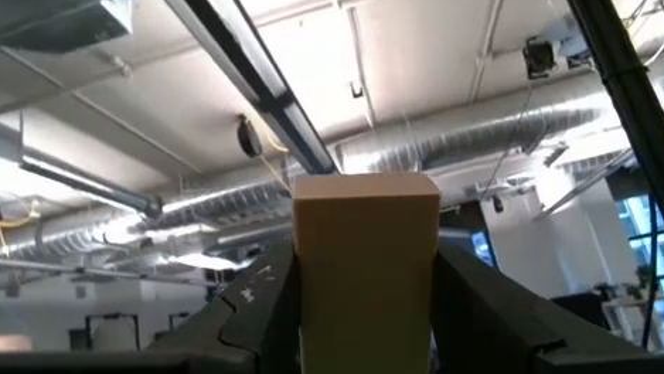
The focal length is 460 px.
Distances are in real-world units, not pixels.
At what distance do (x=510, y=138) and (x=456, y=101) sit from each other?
60.8 cm

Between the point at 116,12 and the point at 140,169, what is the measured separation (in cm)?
217.1

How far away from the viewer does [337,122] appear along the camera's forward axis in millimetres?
3668

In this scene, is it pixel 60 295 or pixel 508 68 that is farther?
pixel 60 295

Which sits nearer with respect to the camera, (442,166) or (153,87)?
(153,87)

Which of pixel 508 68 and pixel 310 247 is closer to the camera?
pixel 310 247

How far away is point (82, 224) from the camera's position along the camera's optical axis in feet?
13.437

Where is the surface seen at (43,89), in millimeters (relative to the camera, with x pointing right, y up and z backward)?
(-1766, 593, -2728)

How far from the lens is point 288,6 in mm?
2486

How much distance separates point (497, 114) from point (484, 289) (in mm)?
3929

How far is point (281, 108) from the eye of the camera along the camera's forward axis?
203.8 cm

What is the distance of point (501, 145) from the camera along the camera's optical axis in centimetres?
401.0

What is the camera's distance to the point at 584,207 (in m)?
4.791

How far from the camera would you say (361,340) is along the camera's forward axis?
0.105m

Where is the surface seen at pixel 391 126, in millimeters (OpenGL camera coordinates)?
(497, 505, -3870)

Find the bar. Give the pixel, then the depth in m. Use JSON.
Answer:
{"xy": [364, 284], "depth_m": 0.102}

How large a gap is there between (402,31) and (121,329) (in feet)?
13.800

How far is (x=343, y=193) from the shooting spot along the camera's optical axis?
3.88 inches
